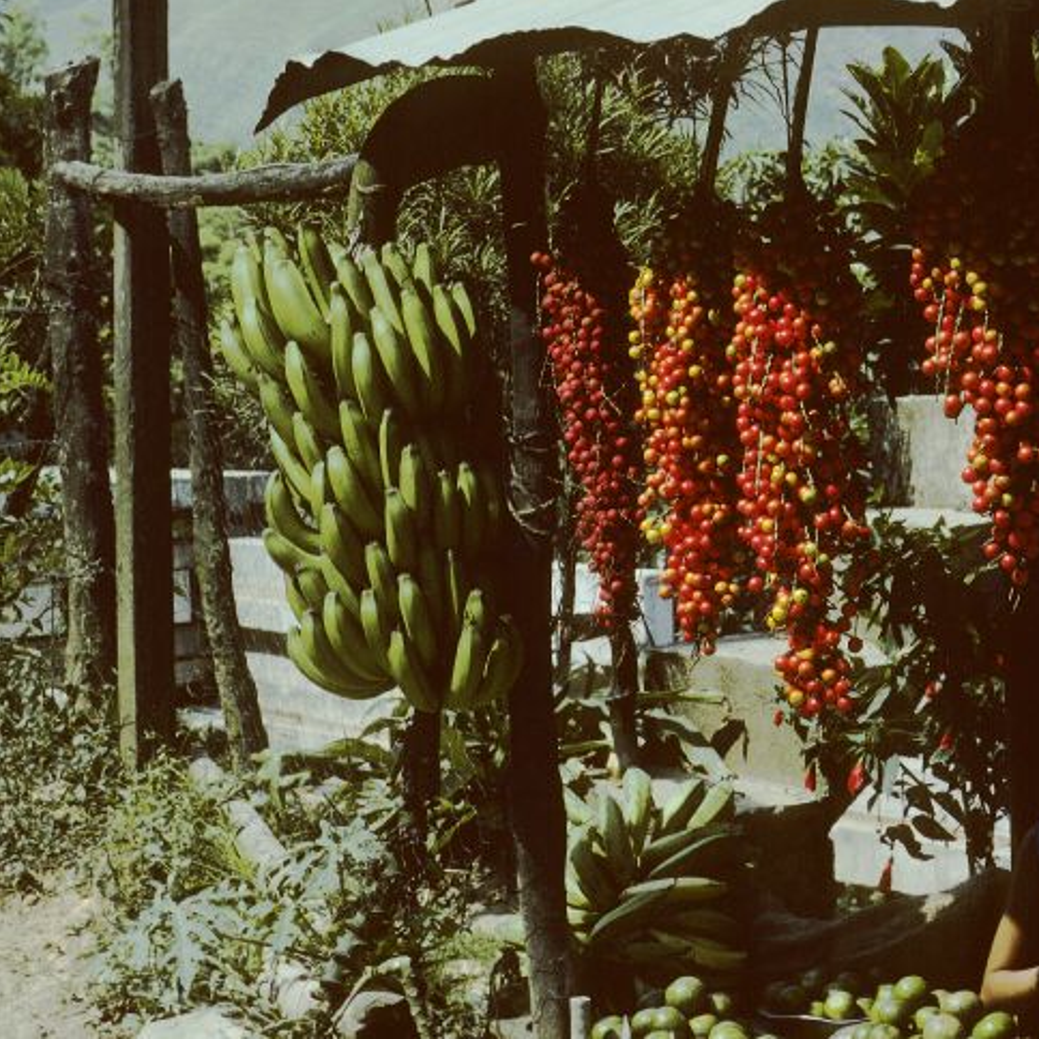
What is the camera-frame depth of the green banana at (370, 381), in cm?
378.2
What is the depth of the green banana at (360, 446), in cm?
381.6
